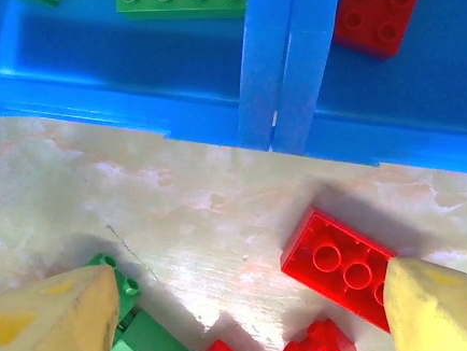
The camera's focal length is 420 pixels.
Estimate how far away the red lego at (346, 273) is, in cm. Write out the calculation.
Physical span ≈ 3.3 cm
Edge pixels: (331, 300), (367, 238)
Span in pixels = √((367 - 331)² + (300 - 238)²) = 72 px
Depth = focal length × physical span / span in pixels = 420 × 3.3 / 72 = 19.2 cm
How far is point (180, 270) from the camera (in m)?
0.218
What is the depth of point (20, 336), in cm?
6.6
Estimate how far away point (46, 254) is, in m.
0.222
